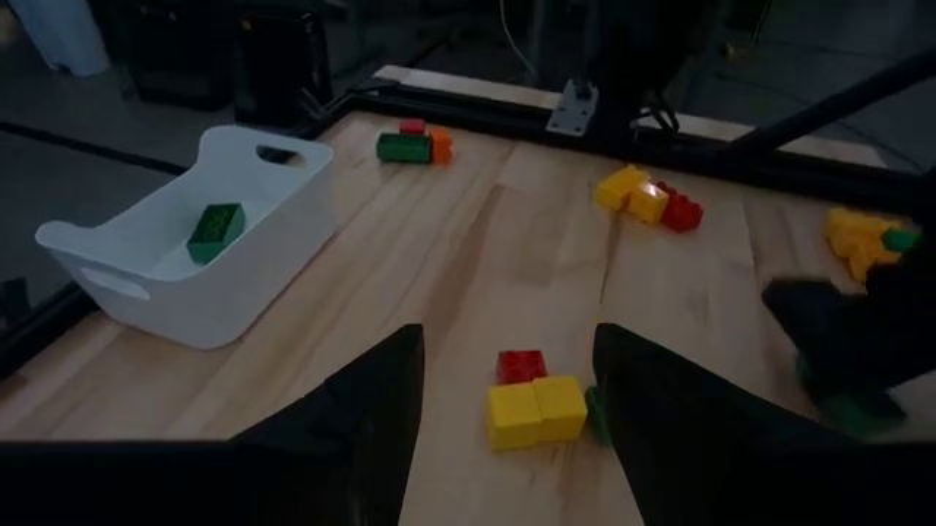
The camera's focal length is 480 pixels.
Operator: If you average the pixel positions of the green block at (x=223, y=221) and the yellow block at (x=563, y=411), is the result to the right or left of the yellow block at (x=563, y=411)?
Robot: Left
Operator: In a pixel editor, which arrow, right or left, would you hold to drag a marker placed on the yellow block at (x=563, y=411) over to the green block at (x=223, y=221)?
Robot: Left
